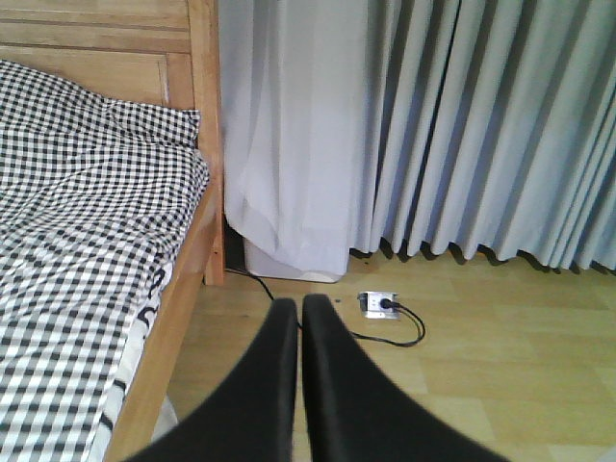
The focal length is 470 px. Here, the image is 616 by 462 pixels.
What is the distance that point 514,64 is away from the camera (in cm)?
144.3

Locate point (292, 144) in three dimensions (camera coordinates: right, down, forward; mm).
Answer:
(-16, -194, 1373)

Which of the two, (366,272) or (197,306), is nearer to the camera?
(197,306)

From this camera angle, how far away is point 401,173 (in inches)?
63.71

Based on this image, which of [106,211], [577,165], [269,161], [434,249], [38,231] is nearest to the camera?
[38,231]

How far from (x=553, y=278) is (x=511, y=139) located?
56.5 cm

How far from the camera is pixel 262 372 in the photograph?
0.273 ft

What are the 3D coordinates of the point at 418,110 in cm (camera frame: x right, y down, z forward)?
(38.1, -32.3, 151.3)

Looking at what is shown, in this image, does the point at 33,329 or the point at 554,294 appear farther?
the point at 554,294

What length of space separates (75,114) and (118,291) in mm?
647

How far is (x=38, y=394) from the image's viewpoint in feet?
1.79

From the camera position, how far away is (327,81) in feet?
4.38

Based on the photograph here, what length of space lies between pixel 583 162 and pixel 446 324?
0.68 metres

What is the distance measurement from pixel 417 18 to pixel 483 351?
38.18 inches

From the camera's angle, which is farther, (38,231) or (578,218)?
(578,218)

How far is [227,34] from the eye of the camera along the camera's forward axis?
1309 mm

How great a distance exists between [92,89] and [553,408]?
145.4cm

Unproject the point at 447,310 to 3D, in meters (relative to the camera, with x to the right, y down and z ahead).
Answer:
(0.480, 0.316, 1.542)

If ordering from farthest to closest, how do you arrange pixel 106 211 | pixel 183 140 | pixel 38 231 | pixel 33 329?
1. pixel 183 140
2. pixel 106 211
3. pixel 38 231
4. pixel 33 329

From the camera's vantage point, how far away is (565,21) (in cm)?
138.4

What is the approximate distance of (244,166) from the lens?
4.690 ft

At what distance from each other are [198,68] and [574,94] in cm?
110.9

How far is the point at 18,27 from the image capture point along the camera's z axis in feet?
3.87
